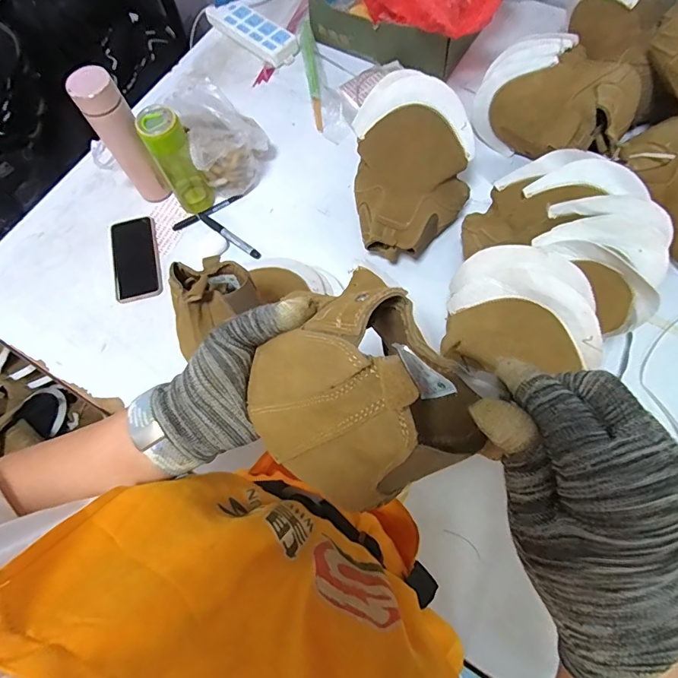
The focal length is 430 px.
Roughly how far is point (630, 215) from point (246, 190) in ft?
2.050

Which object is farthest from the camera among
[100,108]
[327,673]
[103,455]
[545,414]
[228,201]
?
[228,201]

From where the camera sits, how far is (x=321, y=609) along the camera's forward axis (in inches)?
10.01

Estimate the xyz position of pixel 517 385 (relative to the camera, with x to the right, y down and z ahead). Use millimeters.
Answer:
(85, 22, 206)

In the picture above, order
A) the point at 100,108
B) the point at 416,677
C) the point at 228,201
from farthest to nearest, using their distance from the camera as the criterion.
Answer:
the point at 228,201 > the point at 100,108 > the point at 416,677

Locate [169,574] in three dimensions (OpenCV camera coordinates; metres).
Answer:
(-0.089, 0.124, 0.226)

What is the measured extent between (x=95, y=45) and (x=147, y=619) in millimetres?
1993

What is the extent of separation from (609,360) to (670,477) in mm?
587

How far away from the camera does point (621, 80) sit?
2.205ft

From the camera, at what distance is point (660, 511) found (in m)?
0.166

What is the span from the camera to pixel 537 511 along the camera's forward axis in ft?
0.626

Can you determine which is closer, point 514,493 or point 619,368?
point 514,493

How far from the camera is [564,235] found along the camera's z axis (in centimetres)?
55.0

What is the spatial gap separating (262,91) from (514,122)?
1.774 ft

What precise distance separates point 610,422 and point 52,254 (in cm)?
92.4

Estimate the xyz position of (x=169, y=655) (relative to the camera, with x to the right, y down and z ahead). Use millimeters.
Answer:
(-76, 142, 192)

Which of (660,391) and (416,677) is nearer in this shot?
(416,677)

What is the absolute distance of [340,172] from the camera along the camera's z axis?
2.734 ft

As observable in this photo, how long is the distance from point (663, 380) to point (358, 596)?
636 millimetres

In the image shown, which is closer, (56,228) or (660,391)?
(660,391)

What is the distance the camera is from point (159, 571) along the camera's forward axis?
225mm

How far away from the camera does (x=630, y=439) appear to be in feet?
0.595

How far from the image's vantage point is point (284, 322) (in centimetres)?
27.1
